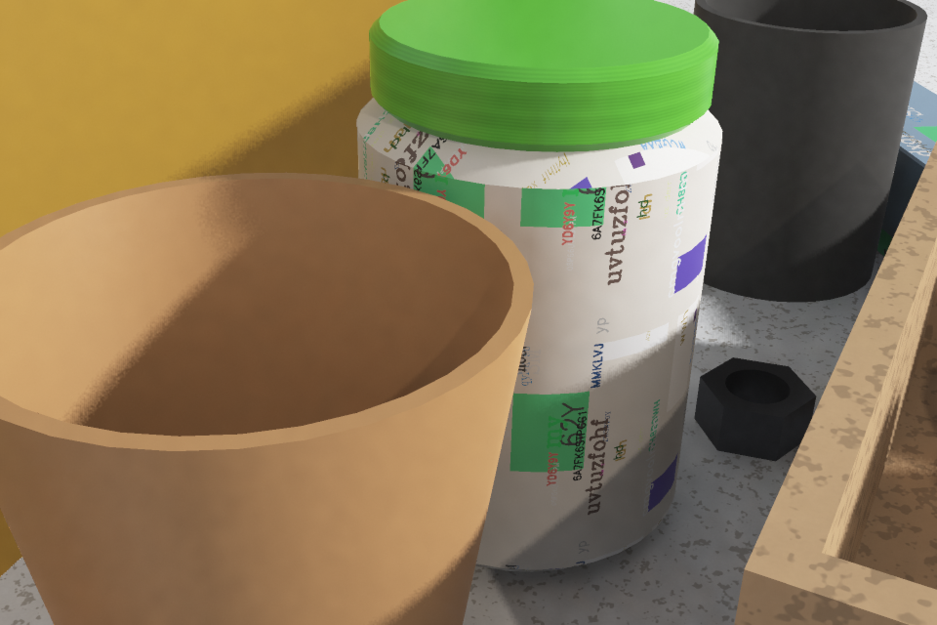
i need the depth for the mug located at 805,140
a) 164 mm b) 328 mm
b) 328 mm

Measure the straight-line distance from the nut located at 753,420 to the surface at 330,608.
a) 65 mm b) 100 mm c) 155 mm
c) 155 mm

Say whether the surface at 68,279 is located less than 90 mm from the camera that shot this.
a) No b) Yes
a) No

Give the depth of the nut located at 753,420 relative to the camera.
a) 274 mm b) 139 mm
a) 274 mm

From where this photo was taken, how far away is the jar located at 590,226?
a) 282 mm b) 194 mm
b) 194 mm

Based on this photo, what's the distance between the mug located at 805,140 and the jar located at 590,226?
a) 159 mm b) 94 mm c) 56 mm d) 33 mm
a) 159 mm

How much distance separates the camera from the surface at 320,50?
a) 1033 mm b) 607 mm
a) 1033 mm

